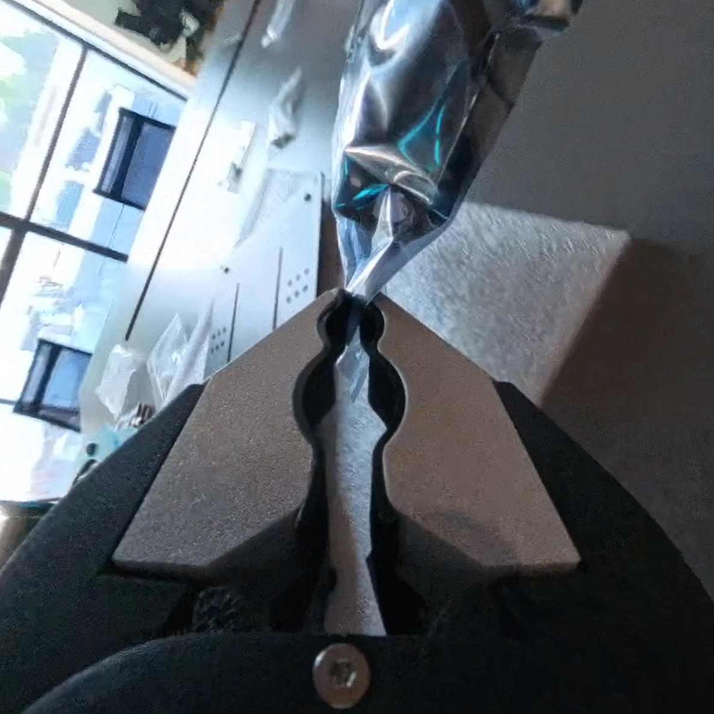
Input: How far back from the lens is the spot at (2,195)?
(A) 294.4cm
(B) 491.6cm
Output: (A) 294.4cm
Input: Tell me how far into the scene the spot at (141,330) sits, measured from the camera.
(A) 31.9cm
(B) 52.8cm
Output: (B) 52.8cm
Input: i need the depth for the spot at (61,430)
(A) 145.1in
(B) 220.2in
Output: (A) 145.1in
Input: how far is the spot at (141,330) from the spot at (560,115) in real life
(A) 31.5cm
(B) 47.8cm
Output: (B) 47.8cm
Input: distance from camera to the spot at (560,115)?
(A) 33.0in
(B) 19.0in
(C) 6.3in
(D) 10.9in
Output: (C) 6.3in
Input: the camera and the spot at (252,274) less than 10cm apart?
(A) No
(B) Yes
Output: (A) No
